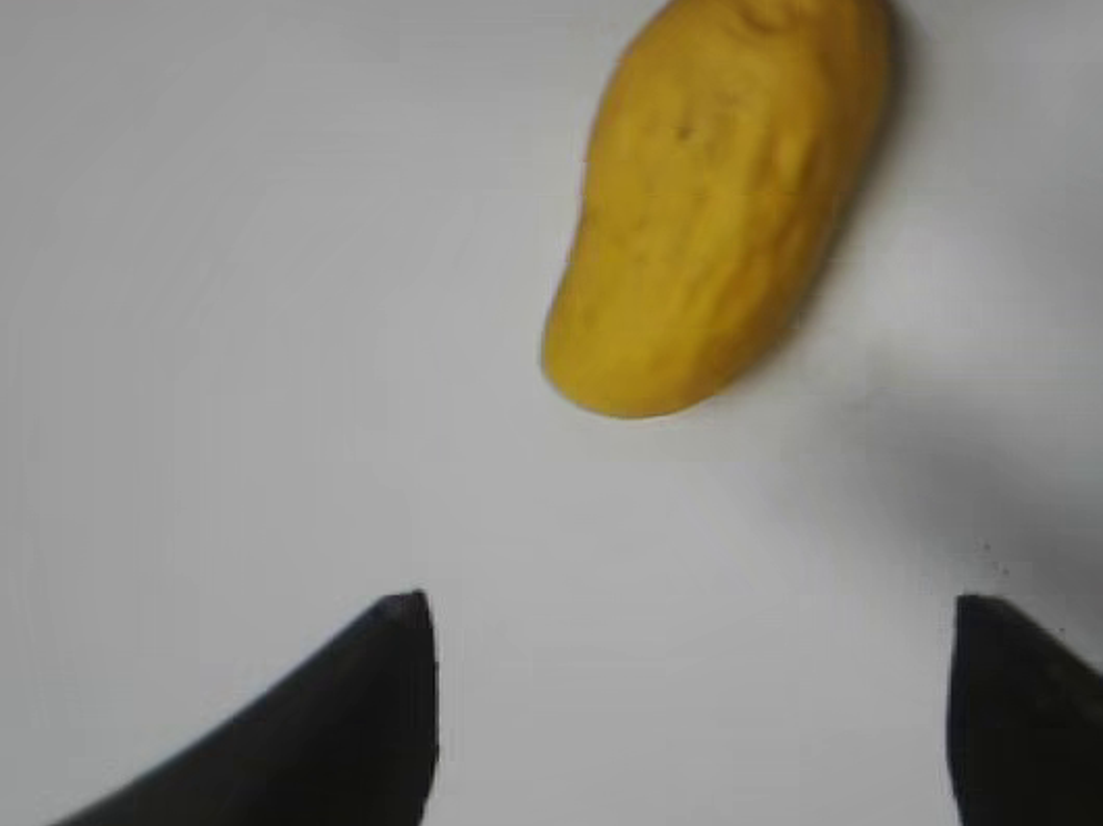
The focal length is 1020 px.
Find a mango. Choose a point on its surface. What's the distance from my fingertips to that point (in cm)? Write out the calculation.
Where the fingertips would meet: at (685, 664), depth ≈ 12.0 cm
Mango: at (721, 175), depth ≈ 23.3 cm
Forward = object depth − fingertip depth = 23.3 − 12.0 = 11.3 cm
Right of the fingertips ≈ 1.0 cm
Down from the fingertips ≈ -8.2 cm
Total distance = √(forward² + right² + down²) = √(11.3² + 1.0² + (-8.2)²) = 14.0 cm
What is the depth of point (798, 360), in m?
0.281
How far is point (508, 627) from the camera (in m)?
0.312
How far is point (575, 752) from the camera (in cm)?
31.1
